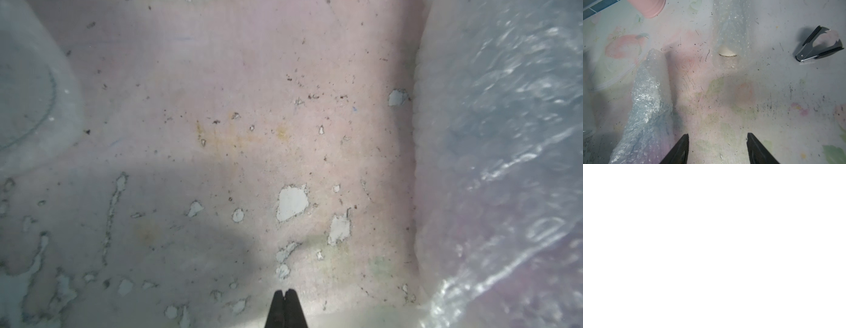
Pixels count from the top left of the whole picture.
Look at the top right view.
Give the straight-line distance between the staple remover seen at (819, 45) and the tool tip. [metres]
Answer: approximately 0.239 metres
